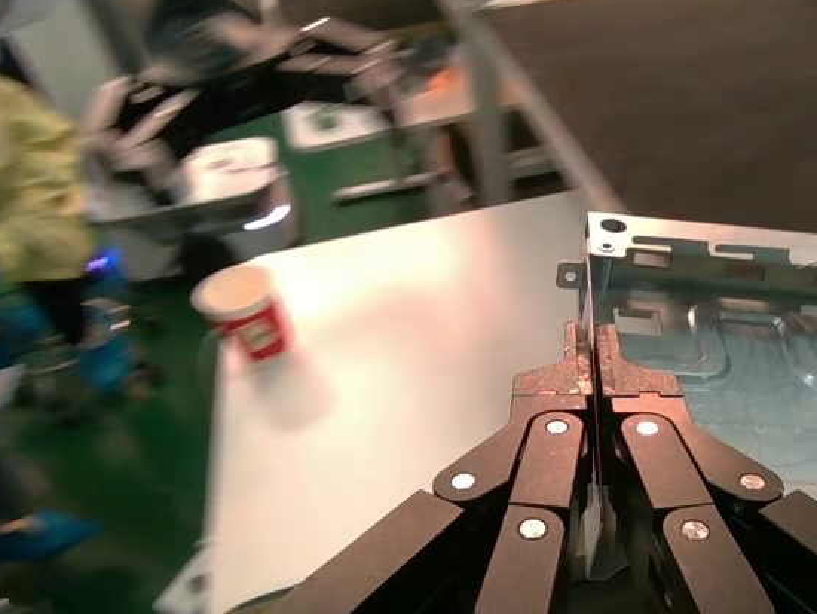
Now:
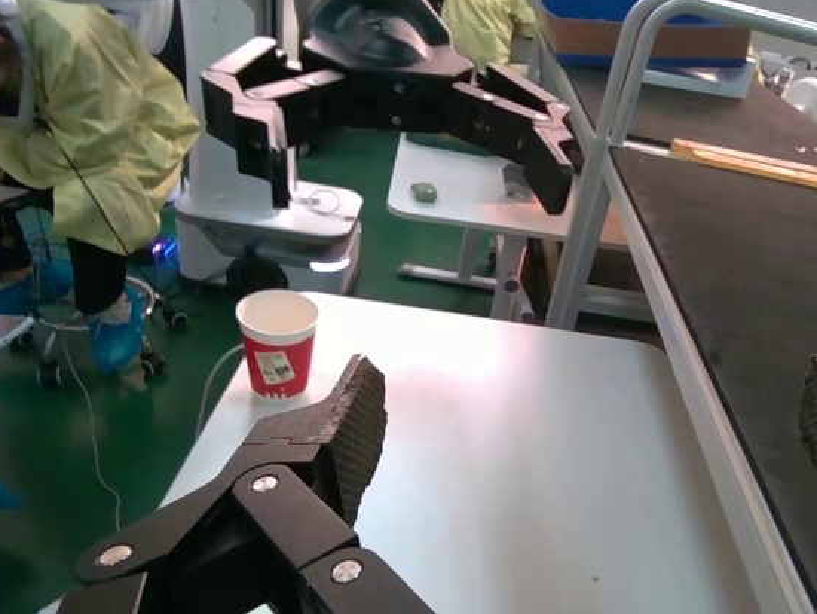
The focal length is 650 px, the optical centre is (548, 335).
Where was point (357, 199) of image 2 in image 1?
[266, 144]
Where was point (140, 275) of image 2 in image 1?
[96, 295]
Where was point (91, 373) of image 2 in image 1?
[97, 400]
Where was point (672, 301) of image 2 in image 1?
[576, 146]
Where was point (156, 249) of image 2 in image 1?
[101, 263]
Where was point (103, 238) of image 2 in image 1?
[49, 271]
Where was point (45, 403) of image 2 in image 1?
[70, 439]
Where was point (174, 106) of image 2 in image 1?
[39, 116]
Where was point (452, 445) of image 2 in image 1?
[434, 343]
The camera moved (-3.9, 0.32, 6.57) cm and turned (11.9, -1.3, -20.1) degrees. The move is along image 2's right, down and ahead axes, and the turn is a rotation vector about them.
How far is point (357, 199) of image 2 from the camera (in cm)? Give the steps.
Match in image 1: (266, 144)
Lens distortion: small
With the camera's turn undone = (266, 144) rotated by (-11.9, 1.3, 20.1) degrees = (352, 206)
Parallax in y = 206 - 199 = 7 px, too small to triangulate
Depth by eye: about 212.7 cm
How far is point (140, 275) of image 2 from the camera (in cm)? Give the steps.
Match in image 1: (96, 295)
Lens distortion: small
With the camera's turn undone = (96, 295) rotated by (-11.9, 1.3, 20.1) degrees = (141, 281)
Parallax in y = 281 - 275 = 6 px, too small to triangulate
Depth by eye: about 193.1 cm
